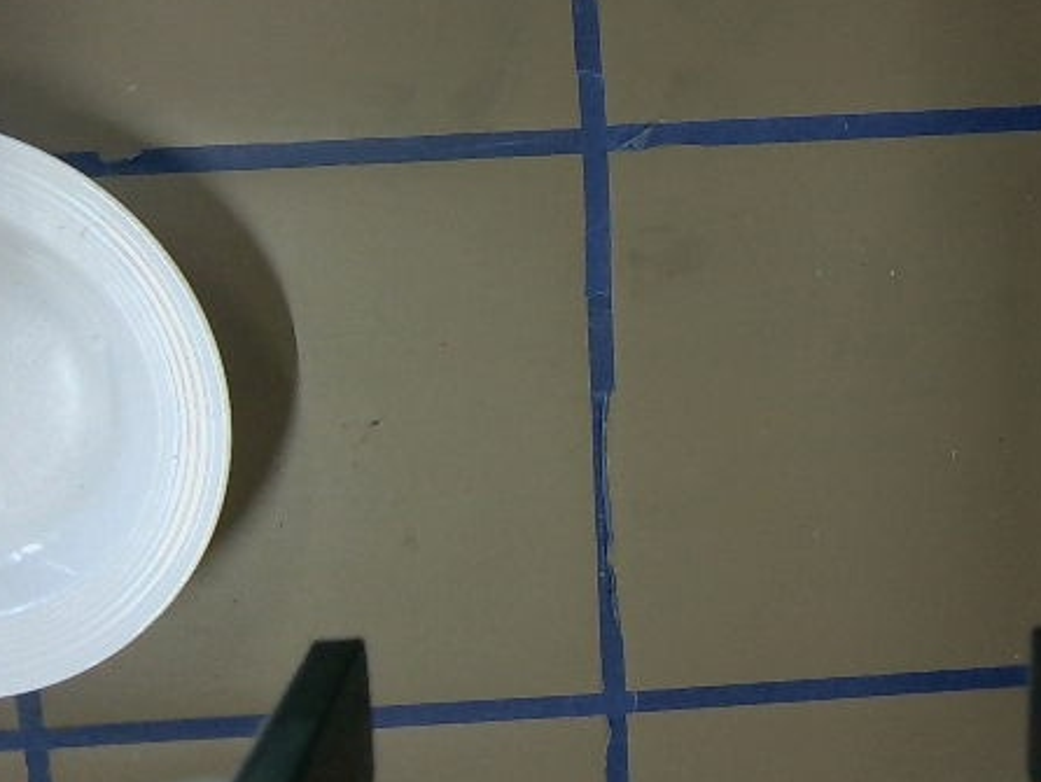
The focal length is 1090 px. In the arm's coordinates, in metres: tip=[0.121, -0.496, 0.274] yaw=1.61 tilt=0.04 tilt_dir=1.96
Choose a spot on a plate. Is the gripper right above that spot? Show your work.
Plate: pixel (43, 393)
Spot straight below the gripper: (614, 343)
Gap right in the picture ≈ -0.225 m
Gap up in the picture ≈ -0.012 m
Picture right, in the arm's axes = (cos(yaw), sin(yaw)) = (cos(1.61), sin(1.61)) = (-0.039, 0.999)
Picture up, in the arm's axes = (-sin(yaw), cos(yaw)) = (-0.999, -0.039)
Move = gap right × picture right + gap up × picture up = -0.225 × (-0.039, 0.999) + (-0.012) × (-0.999, -0.039) = (0.021, -0.224) m
New position = tip + move = (0.121, -0.496) + (0.021, -0.224) = (0.142, -0.720) m
Length of the move = √(0.021² + (-0.224)²) = 0.225 m
Lined up (within 0.02 m)? 0.225 ≥ 0.02, so no
